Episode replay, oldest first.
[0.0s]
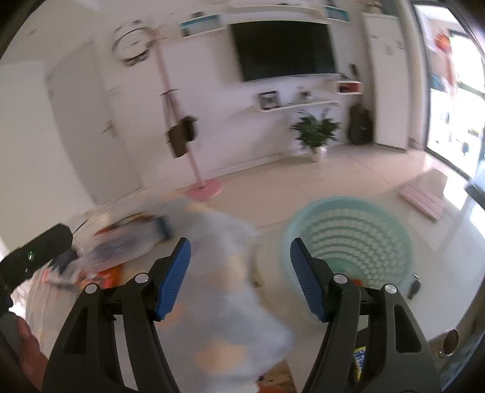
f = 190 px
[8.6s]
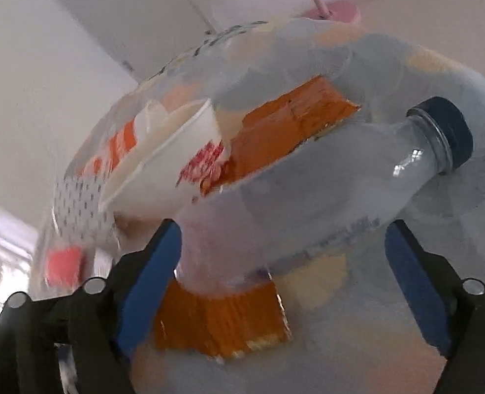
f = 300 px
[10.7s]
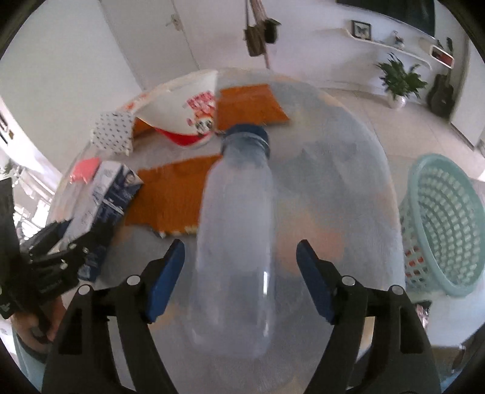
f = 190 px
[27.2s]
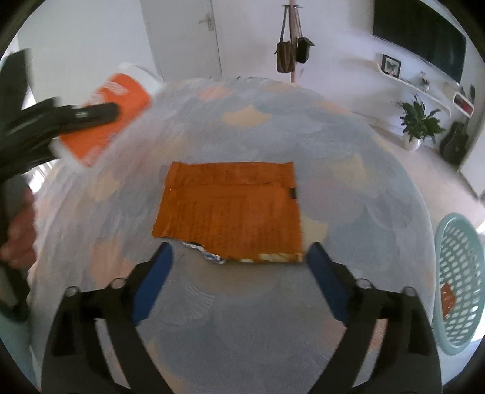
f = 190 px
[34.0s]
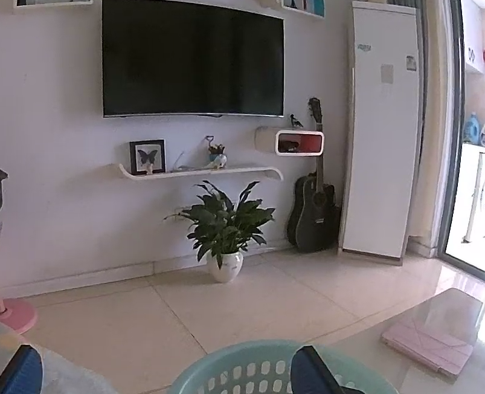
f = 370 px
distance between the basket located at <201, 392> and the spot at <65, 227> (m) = 1.54
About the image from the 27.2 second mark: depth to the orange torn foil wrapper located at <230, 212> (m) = 0.14
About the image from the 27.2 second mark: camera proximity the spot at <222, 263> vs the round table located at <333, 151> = spot at <222, 263>
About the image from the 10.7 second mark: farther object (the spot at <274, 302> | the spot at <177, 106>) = spot at <177, 106>
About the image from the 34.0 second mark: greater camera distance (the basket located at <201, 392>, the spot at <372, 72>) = spot at <372, 72>
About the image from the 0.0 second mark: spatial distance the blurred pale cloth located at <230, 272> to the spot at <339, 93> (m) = 2.02
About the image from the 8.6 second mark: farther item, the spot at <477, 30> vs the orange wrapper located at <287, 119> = spot at <477, 30>
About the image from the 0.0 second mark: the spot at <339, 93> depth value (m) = 1.52
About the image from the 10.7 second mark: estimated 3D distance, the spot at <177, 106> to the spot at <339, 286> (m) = 0.20
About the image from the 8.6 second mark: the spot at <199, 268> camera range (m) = 0.15
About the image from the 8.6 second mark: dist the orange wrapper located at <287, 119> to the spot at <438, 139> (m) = 0.11
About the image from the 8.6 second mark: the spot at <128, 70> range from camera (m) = 2.10
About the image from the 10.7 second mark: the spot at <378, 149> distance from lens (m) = 0.16
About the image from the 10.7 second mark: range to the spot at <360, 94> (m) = 1.29
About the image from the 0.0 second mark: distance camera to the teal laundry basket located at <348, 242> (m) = 0.40
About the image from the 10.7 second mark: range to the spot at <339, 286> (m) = 0.07
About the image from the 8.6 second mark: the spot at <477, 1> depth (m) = 0.85
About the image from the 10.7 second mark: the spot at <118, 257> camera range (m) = 0.15
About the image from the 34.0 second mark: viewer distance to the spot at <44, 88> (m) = 1.49
